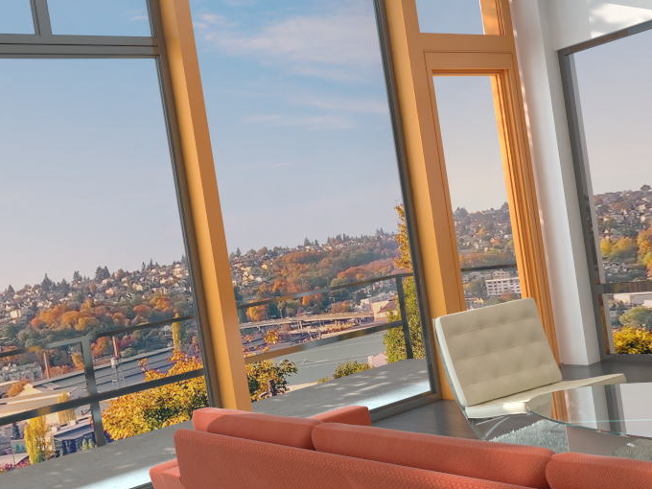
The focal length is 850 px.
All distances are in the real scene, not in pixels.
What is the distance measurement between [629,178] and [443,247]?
1.63 meters

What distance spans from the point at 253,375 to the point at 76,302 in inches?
51.6

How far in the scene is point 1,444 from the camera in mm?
4421

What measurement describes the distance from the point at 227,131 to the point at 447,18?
2311 millimetres

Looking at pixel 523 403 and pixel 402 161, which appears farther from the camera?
pixel 402 161

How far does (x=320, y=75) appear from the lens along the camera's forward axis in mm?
6094

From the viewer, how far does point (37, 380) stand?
15.0ft

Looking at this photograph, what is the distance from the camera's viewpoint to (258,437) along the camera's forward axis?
2503 millimetres

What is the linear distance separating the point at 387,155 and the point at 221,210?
171cm

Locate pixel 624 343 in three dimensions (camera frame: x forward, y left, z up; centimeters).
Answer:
(704, -241, -81)

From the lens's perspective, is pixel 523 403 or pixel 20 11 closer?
pixel 523 403

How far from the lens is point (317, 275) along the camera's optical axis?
591 cm

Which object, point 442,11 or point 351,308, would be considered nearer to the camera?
point 351,308

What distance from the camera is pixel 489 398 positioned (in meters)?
4.64

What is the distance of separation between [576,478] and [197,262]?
12.6ft

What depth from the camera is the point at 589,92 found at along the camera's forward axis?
23.1 feet

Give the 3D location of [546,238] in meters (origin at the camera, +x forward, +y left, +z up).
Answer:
(7.25, -1.83, 0.05)

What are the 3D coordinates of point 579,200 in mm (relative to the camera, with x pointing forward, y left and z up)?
(7175, -2075, 354)

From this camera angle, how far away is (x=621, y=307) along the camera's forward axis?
7030 millimetres

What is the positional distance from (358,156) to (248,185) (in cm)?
101

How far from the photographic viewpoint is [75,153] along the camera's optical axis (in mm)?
4851

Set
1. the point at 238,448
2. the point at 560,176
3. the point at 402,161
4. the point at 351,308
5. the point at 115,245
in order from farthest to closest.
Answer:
the point at 560,176 > the point at 402,161 > the point at 351,308 > the point at 115,245 > the point at 238,448

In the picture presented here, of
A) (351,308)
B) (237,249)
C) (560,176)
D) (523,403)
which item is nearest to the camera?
(523,403)
